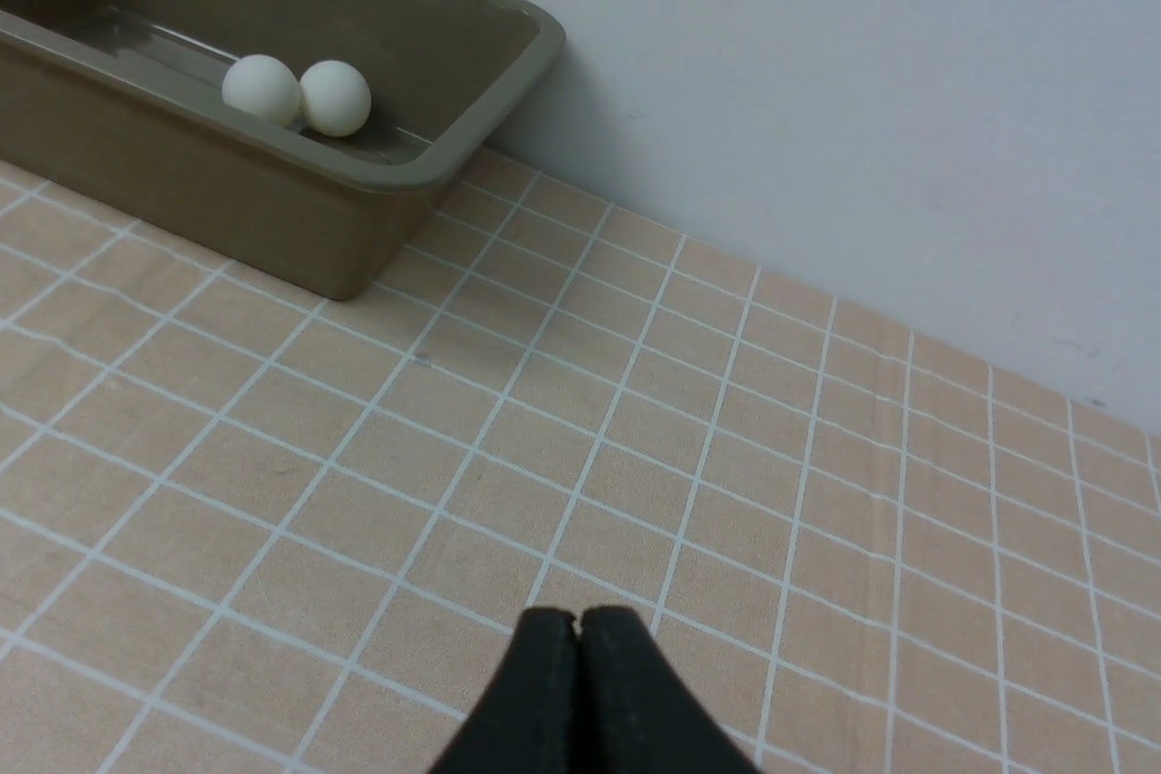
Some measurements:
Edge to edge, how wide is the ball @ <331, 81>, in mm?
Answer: Roughly 38 mm.
